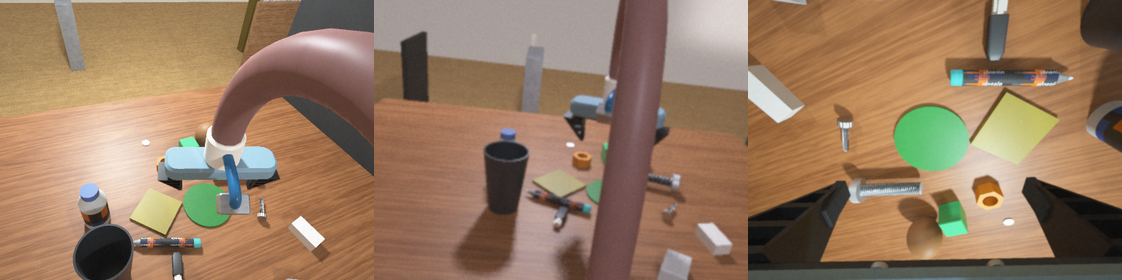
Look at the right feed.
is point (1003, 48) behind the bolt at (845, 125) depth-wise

Nope.

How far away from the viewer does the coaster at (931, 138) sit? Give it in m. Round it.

0.22 m.

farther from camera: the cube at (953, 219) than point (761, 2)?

Yep.

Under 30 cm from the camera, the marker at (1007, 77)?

Yep.

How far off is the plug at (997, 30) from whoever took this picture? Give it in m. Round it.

0.15 m.

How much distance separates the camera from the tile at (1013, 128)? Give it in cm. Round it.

21 cm.

